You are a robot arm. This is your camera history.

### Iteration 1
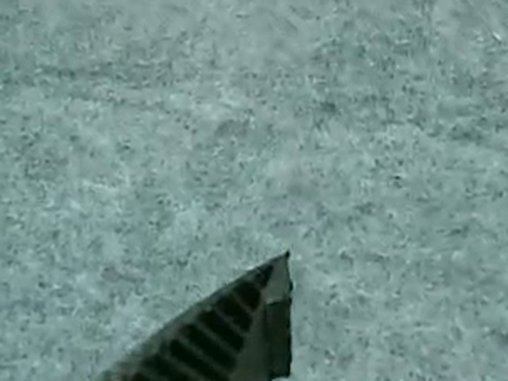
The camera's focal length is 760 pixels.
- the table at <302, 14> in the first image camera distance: 19.2 centimetres

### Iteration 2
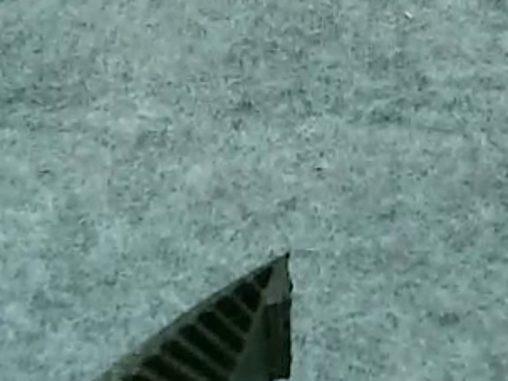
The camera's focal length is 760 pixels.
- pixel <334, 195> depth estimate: 16.9 centimetres
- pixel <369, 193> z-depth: 16.7 centimetres

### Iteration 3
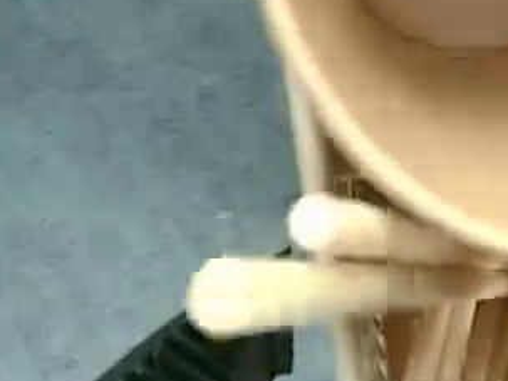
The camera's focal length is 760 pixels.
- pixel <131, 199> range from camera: 27.2 centimetres
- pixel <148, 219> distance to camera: 27.2 centimetres
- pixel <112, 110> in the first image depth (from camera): 19.5 centimetres

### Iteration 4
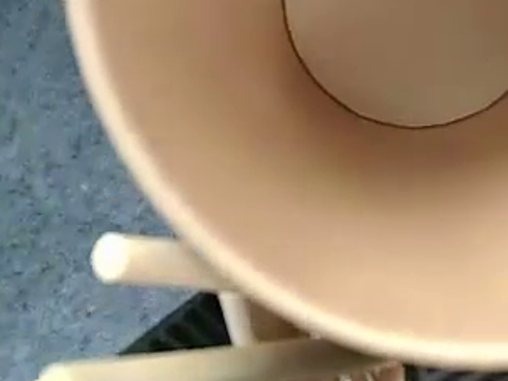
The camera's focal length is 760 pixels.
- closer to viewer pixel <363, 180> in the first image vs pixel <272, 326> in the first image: pixel <272, 326> in the first image

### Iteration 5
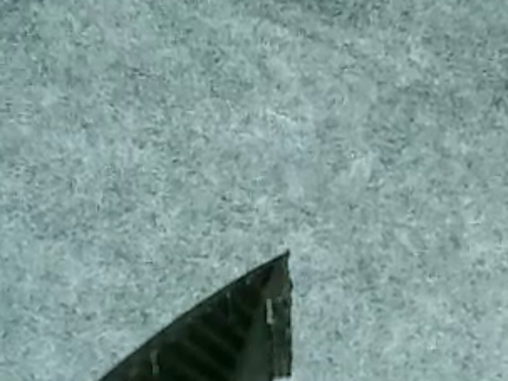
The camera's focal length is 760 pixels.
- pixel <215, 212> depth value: 20.3 centimetres
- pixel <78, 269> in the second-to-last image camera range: 22.6 centimetres
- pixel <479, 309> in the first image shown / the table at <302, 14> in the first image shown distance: 8.5 centimetres
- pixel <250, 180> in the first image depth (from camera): 18.2 centimetres
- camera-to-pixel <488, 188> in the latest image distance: 19.1 centimetres
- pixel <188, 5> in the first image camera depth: 19.9 centimetres
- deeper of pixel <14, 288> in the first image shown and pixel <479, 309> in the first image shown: pixel <14, 288> in the first image shown
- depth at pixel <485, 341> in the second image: 15.2 centimetres
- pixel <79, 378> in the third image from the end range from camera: 28.3 centimetres
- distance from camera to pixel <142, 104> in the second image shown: 18.8 centimetres
